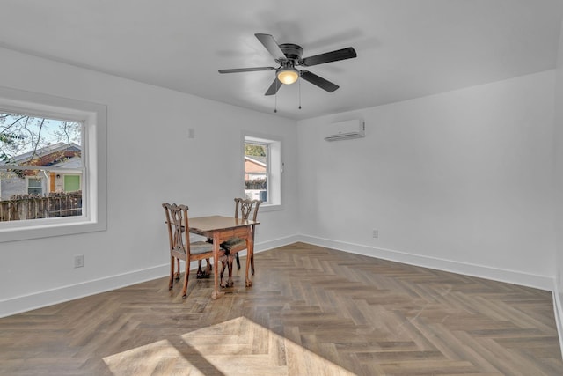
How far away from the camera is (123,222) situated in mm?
3256

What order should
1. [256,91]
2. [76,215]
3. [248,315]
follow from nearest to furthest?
1. [248,315]
2. [76,215]
3. [256,91]

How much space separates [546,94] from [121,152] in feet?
15.4

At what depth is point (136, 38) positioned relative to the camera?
2.36 metres

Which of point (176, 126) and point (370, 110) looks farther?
point (370, 110)

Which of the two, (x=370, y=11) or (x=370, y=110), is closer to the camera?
(x=370, y=11)

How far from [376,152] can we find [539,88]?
6.46 ft

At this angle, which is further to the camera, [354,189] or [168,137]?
[354,189]

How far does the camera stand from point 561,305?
2.17m

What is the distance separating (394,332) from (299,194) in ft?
11.3

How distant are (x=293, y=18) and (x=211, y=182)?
2.58 metres

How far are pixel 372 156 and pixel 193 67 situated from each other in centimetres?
291

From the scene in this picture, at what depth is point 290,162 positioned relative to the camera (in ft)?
17.7

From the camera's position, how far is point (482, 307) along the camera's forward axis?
2.66 metres

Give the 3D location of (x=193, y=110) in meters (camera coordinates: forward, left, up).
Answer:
(3.89, 1.20, 1.06)

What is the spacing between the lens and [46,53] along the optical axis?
2.62 metres

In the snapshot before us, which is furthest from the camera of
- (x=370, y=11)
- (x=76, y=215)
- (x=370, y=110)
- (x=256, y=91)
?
(x=370, y=110)

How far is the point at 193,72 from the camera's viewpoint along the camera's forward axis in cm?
310

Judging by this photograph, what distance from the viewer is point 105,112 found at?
3096mm

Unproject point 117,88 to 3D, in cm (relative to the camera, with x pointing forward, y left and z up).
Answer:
(320, 185, 112)

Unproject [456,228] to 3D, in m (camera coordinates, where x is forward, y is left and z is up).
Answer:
(3.70, -2.28, -0.53)

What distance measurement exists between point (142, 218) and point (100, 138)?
39.5 inches

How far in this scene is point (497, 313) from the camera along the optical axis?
2535mm
